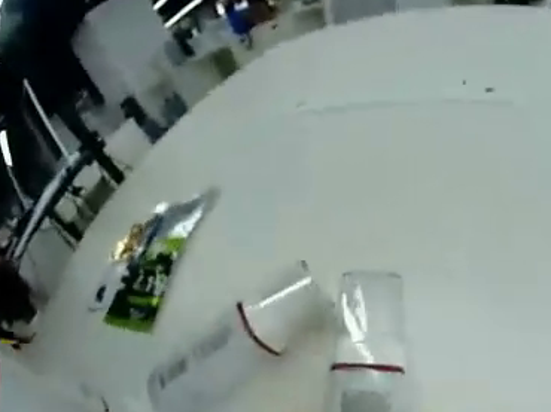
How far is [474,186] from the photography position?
0.540 feet

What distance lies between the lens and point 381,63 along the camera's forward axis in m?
0.396

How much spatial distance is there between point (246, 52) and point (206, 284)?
2835 millimetres

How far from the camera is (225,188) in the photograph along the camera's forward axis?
0.325 meters

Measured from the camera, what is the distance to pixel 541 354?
8.2 cm

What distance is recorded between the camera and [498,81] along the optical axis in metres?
0.243

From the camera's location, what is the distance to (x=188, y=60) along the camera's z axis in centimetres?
329.1

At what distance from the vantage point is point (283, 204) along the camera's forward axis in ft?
0.813

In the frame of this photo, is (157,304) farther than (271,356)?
Yes

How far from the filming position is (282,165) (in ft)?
0.970

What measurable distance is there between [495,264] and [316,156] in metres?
0.181

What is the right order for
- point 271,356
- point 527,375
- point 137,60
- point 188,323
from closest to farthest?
point 527,375, point 271,356, point 188,323, point 137,60

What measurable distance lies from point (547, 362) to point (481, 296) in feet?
0.147

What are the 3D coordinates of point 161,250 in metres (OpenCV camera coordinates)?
(-0.119, 0.039, 0.309)

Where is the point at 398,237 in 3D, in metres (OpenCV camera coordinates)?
(0.069, 0.017, 0.168)

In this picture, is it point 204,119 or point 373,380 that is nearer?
point 373,380

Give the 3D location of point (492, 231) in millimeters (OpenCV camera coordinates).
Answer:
(112, 9, 137)

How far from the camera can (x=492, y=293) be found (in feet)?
0.376

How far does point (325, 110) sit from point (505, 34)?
0.318 m

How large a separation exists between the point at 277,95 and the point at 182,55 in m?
3.796

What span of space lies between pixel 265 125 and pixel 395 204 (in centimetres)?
25.3

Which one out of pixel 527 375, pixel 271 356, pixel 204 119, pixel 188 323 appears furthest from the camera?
pixel 204 119

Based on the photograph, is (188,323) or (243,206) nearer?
(188,323)
